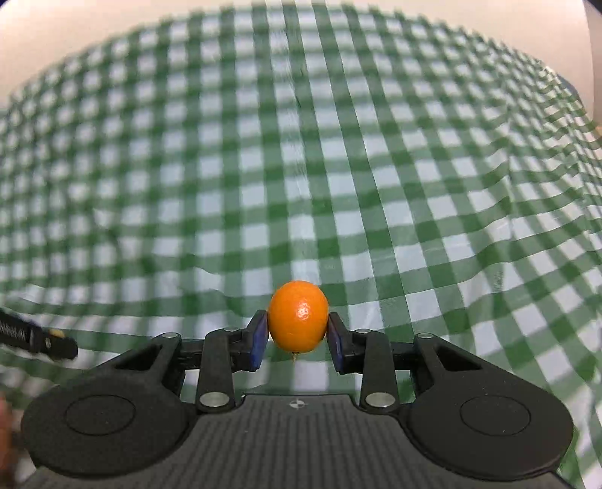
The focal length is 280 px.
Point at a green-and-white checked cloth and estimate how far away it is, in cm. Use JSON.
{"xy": [195, 163], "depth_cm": 38.0}
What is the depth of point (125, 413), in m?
0.045
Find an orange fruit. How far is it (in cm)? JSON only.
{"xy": [297, 309], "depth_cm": 13.5}
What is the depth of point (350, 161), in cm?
36.7
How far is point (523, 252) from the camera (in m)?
0.263
